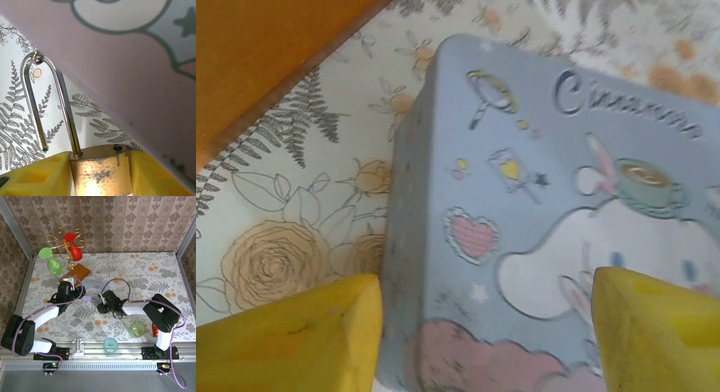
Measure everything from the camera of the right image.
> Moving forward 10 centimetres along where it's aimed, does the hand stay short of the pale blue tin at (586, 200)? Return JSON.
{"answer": false}
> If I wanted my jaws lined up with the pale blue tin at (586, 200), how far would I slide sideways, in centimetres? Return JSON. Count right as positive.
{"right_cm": 3.7}
